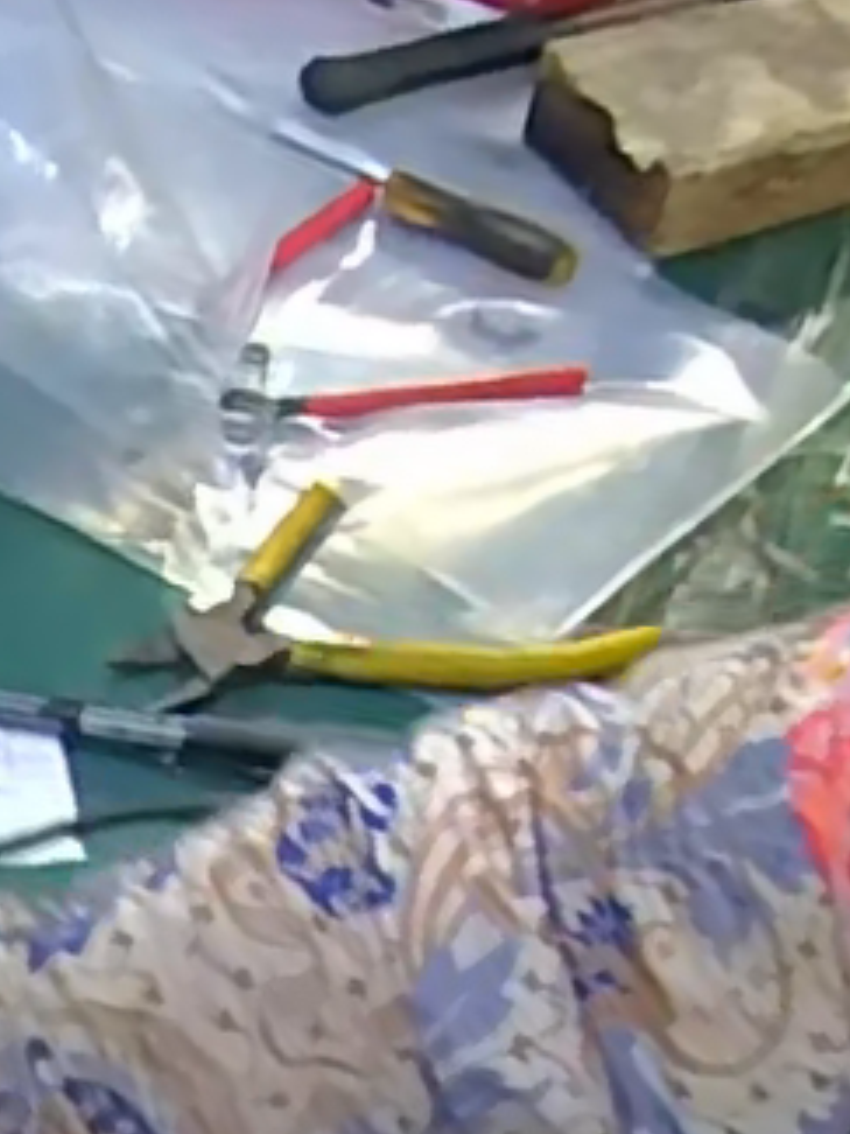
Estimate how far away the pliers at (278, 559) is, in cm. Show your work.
Opposite edges: (111, 663), (660, 627)
Physical span across the line of sight ≈ 15.8 cm
Apparent span = √((660 − 111)² + (663 − 627)²) = 550 px
Focal length ≈ 1970 px
Distance = focal length × physical span / apparent span = 1970 × 15.8 / 550 = 56.6 cm
